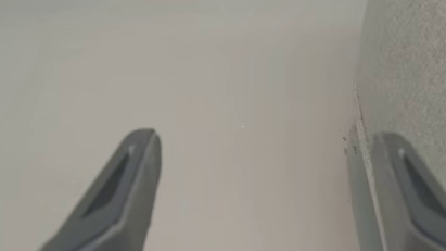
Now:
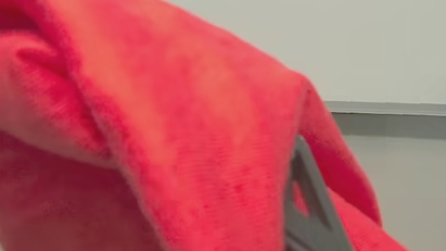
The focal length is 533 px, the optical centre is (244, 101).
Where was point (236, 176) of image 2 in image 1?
moved
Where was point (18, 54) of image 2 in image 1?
moved
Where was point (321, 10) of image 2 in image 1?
out of view
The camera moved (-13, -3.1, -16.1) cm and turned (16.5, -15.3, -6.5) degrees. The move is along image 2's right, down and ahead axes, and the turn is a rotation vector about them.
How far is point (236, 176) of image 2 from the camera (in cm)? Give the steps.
Same point in image 1: it moved, so can't triangulate
Estimated depth ≈ 7.5 cm
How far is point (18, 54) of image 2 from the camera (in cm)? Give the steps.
Same point in image 1: it moved, so can't triangulate
Estimated depth ≈ 7.8 cm
